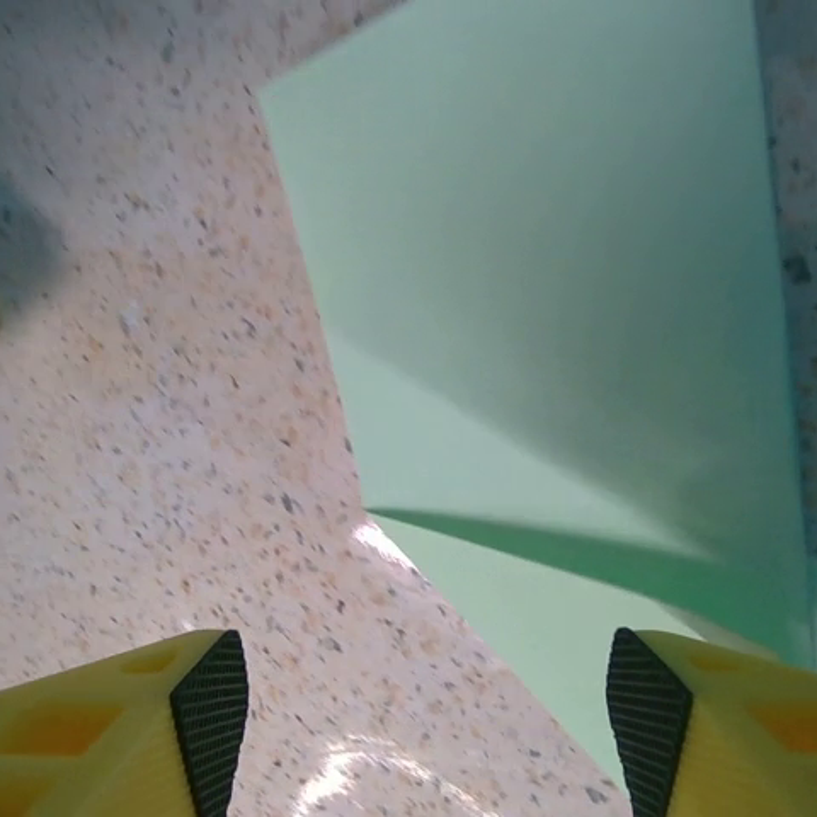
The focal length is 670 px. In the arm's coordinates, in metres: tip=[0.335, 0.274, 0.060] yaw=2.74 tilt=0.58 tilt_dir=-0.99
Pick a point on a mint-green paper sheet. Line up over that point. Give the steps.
Mint-green paper sheet: at (526, 182)
Where the gripper would land: (547, 546)
Offset right in the picture: about -0.005 m
Offset up in the picture: about 0.073 m
Picture right, in the arm's axes = (cos(yaw), sin(yaw)) = (cos(2.74), sin(2.74)) = (-0.920, 0.391)
Picture up, in the arm's axes = (-sin(yaw), cos(yaw)) = (-0.391, -0.920)
Move = offset right * picture right + offset up * picture up = -0.005 * (-0.920, 0.391) + 0.073 * (-0.391, -0.920) = (-0.024, -0.069) m
Goal = tip + move = (0.335, 0.274) + (-0.024, -0.069) = (0.311, 0.205) m
Distance to move = sqrt((-0.024)^2 + (-0.069)^2) = 0.073 m
Already lined up (within 0.02 m)? 0.073 >= 0.02, so no
